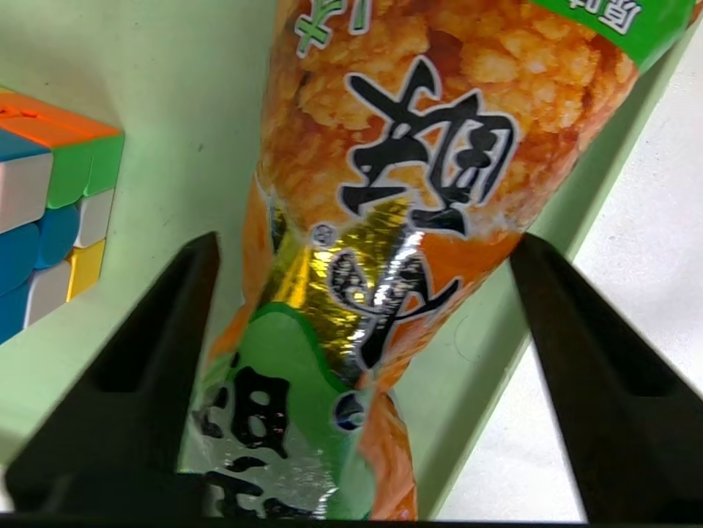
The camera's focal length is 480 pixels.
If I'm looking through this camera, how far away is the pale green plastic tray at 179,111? 5.7 inches
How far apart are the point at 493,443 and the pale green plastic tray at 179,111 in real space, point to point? 6.1 inches
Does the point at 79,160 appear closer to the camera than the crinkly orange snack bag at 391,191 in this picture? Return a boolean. false
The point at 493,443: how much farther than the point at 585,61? 3.3 inches
